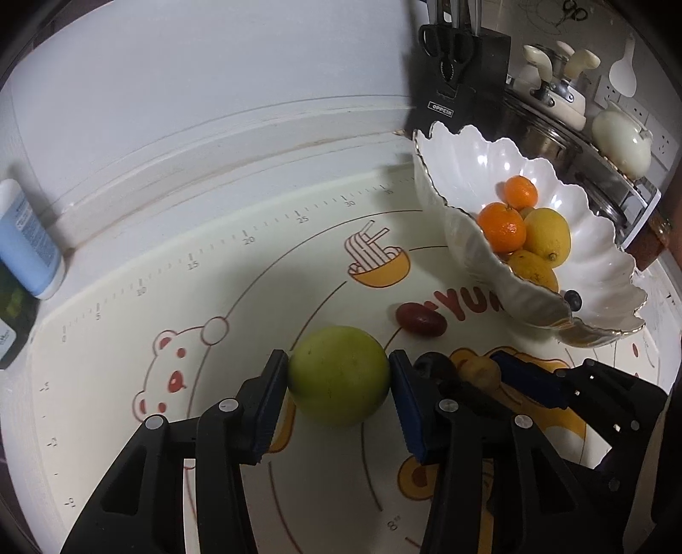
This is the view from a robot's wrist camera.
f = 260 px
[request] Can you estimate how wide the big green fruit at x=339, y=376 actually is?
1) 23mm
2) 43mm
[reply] 2) 43mm
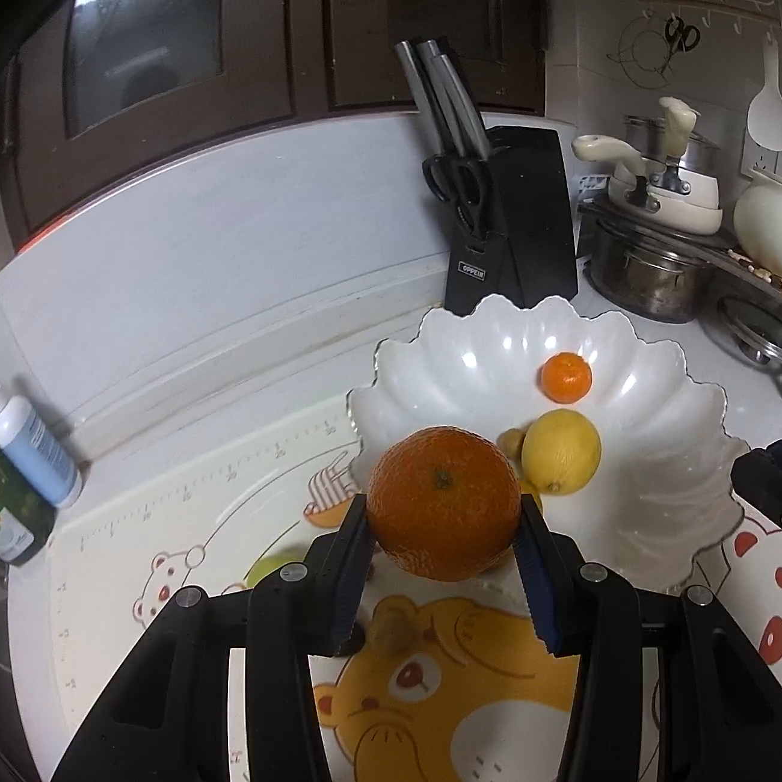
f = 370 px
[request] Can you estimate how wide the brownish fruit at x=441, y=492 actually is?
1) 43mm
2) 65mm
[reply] 1) 43mm
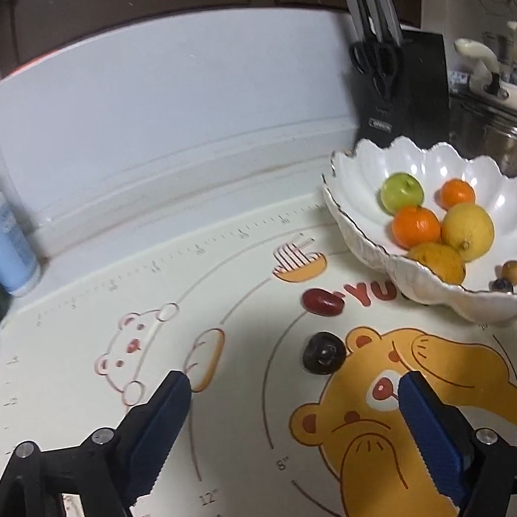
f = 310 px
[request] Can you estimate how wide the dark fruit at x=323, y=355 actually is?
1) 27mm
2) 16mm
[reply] 1) 27mm
